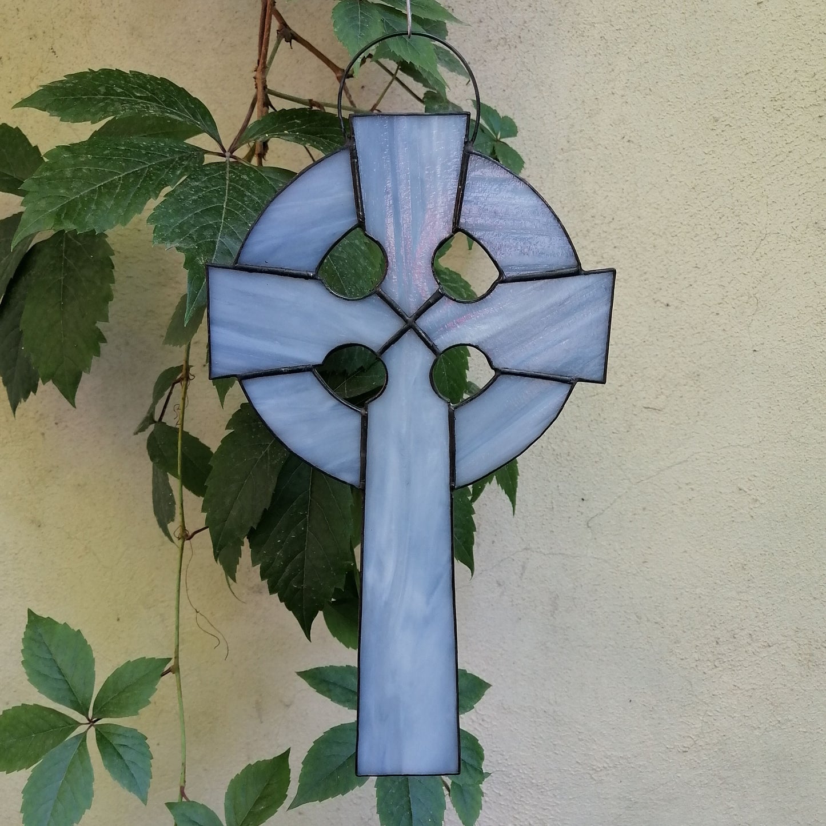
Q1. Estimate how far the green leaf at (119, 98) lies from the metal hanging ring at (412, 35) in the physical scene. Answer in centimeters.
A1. 15.6

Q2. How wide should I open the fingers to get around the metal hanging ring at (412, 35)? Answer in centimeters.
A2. 5.8

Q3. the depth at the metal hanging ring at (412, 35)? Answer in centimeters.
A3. 49.1

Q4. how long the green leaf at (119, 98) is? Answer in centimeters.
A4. 10.0

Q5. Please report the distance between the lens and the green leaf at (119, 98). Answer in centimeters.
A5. 52.8

